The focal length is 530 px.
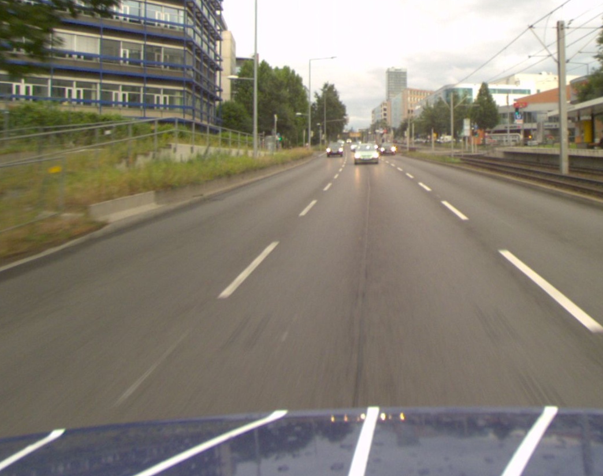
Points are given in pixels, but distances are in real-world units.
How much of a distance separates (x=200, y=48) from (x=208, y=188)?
40357mm

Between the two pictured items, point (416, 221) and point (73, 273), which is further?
point (416, 221)

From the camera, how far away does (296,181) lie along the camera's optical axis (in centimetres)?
2290

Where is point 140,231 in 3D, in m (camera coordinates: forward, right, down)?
(11.28, -3.15, -0.20)

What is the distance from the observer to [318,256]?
7.99 m

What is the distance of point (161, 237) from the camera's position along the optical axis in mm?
10438

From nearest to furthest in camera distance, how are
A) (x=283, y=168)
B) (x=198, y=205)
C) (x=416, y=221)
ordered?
(x=416, y=221), (x=198, y=205), (x=283, y=168)

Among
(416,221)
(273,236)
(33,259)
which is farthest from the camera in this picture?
(416,221)

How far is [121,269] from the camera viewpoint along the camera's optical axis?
8.01 metres

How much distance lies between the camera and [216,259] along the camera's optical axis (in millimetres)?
8245

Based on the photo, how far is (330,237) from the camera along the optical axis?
30.9 ft

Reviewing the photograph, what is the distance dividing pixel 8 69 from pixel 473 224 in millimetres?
8367

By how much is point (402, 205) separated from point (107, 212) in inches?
264

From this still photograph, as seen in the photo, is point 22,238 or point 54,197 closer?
point 22,238

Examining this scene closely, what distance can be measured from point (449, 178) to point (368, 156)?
1619 centimetres

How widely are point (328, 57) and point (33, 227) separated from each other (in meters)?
54.1

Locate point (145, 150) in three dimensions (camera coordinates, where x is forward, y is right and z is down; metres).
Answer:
(16.57, -4.61, -2.74)

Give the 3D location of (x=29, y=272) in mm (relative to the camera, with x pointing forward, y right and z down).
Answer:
(8120, -3685, 394)

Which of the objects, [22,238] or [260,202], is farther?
[260,202]

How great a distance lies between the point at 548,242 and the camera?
7.98m

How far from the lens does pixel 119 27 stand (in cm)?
4485

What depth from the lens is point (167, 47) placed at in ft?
158

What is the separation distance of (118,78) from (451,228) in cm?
4320
